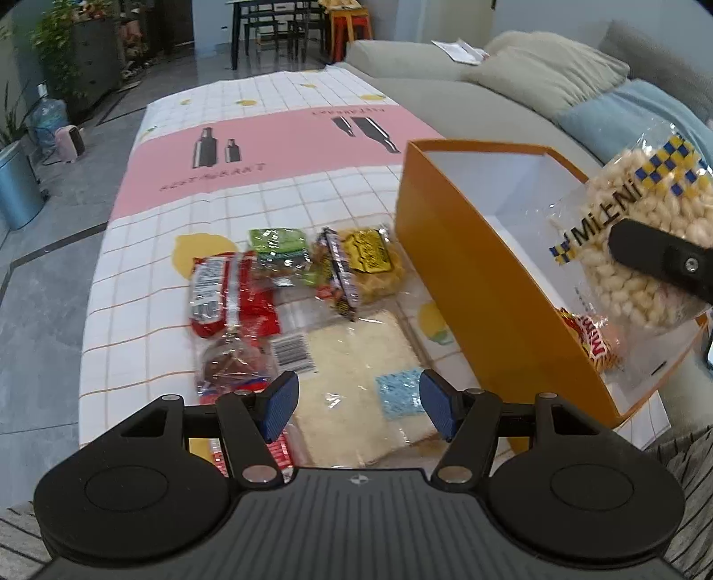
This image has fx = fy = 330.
[request] Do you see a red packet anywhere? Yes or no?
[reply] Yes
[request] Is a checked tablecloth in the frame? Yes or no?
[reply] Yes
[request] orange box visible? Yes or no?
[reply] Yes
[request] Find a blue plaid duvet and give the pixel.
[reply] Not visible
[request] In three-dimensional space, how far apart are the point at x=462, y=226 and the green packet seen at x=278, y=242?
[reply] 16.1 cm
[request] Do you think the point at x=366, y=299 or the point at x=302, y=63 is closer to the camera?
[reply] The point at x=366, y=299
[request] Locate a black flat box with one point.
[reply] Not in this picture
[request] Pick the farther one: the point at x=161, y=162 or the point at x=506, y=200.
[reply] The point at x=161, y=162
